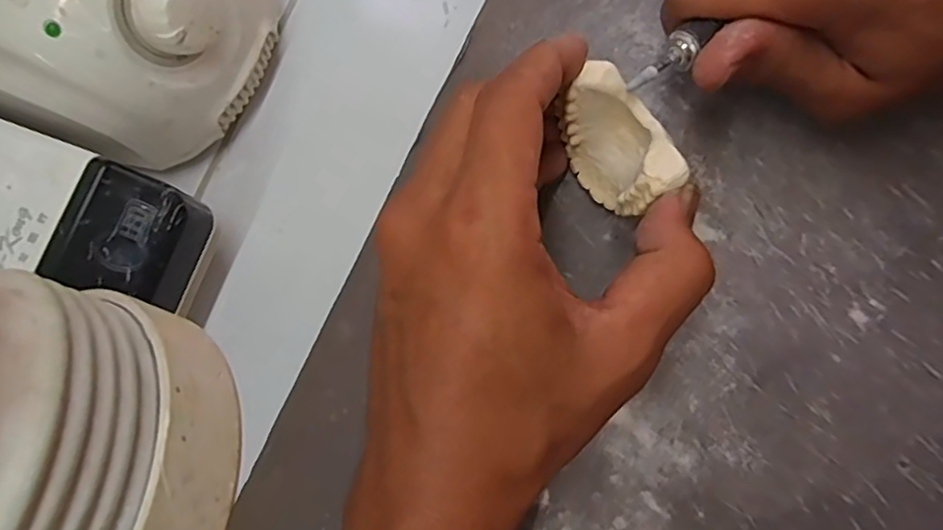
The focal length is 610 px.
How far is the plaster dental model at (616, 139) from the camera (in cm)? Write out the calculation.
Endpoints: (583, 65), (680, 188)
Actual size: about 5.8 cm
Apparent size = sqrt((680 - 583)^2 + (188 - 65)^2) = 157 px
Depth = focal length * actual size / apparent size = 610 * 5.8 / 157 = 22.5 cm
